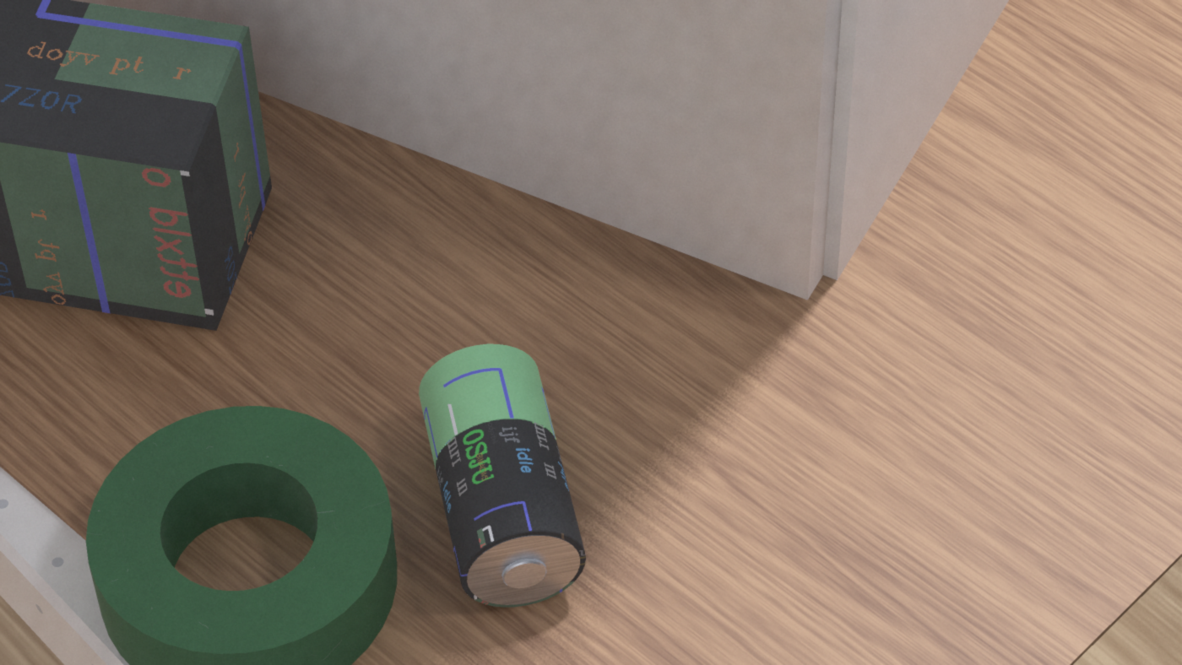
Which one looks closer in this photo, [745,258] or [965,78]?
[745,258]

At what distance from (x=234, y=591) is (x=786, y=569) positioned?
0.376 ft

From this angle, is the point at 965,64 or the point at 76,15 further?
the point at 965,64

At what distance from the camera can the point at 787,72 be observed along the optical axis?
0.618 meters

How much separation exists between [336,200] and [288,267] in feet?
0.074

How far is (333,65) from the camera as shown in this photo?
0.691 metres

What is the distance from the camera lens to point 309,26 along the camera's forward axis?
26.97 inches

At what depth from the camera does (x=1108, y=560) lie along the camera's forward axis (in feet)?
2.044

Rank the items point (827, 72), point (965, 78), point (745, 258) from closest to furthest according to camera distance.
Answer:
point (827, 72) < point (745, 258) < point (965, 78)

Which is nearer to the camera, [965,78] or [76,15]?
[76,15]

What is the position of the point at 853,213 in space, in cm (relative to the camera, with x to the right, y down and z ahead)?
(5.8, -2.6, 66.4)

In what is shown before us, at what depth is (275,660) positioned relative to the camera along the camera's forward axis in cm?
59.3

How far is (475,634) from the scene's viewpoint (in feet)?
2.013

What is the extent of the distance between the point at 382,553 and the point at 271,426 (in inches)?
1.61

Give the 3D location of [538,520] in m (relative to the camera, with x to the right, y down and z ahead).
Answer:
(-0.011, 0.038, 0.600)

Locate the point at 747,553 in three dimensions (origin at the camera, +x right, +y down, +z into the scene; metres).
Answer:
(0.033, 0.046, 0.625)

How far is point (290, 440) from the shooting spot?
622 millimetres

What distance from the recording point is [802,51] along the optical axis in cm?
61.1

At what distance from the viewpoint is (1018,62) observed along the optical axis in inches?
28.16

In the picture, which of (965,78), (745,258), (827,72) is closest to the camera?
(827,72)

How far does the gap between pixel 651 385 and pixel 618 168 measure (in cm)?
5.1

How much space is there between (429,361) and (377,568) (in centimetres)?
7.2

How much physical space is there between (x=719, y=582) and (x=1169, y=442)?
104 millimetres
